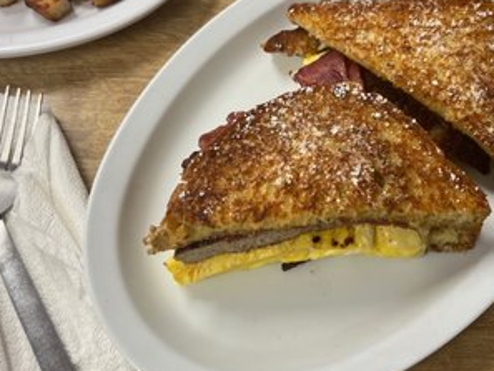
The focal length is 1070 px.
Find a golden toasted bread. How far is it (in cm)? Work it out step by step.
Pixel: (318, 180)
Edges: (172, 193), (461, 170)
Size in the image = sqrt((461 - 172)^2 + (193 - 170)^2) = 290 px
True size ≈ 13.2 cm
Depth = focal length * true size / size in the image = 1070 * 13.2 / 290 = 48.7 cm
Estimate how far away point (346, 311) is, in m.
0.48
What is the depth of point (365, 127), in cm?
49.7
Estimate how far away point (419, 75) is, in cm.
51.9
